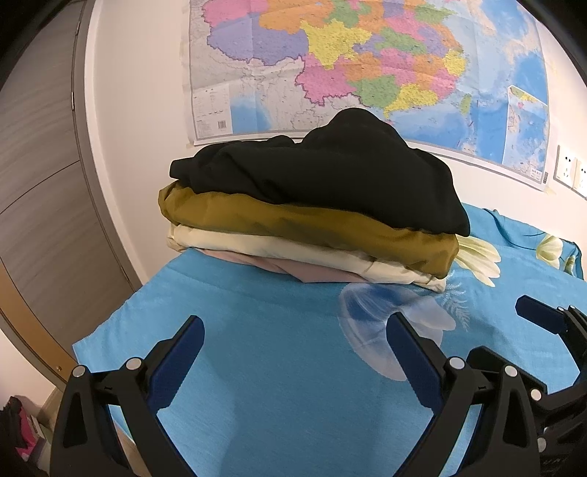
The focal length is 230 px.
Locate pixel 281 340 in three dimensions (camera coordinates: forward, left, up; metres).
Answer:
(0.224, 0.013, -0.091)

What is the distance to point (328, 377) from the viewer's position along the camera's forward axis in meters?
0.19

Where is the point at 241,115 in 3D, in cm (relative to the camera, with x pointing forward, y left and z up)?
(48.7, 13.1, 34.4)

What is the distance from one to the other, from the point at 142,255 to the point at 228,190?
1160mm

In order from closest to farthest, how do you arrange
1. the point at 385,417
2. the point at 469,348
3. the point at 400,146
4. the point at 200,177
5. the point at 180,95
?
the point at 385,417, the point at 469,348, the point at 400,146, the point at 200,177, the point at 180,95

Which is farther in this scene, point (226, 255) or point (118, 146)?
point (118, 146)

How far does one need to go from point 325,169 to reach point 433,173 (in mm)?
139

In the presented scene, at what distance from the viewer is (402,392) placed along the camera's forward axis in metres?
0.16

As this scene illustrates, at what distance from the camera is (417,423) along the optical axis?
5.21 inches

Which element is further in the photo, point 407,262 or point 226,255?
point 226,255

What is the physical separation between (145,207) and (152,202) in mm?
86

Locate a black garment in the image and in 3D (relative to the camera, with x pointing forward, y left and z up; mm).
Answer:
(330, 172), at (223, -38, 83)

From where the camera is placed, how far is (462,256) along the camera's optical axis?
31.1 cm

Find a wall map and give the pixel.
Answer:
(367, 62)

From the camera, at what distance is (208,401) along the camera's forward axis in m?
0.17

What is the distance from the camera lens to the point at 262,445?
0.13m

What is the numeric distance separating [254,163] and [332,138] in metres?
0.10

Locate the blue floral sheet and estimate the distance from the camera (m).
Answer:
(278, 367), 0.199 m

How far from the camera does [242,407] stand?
0.537 ft

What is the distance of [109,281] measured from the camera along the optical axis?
100.8 cm
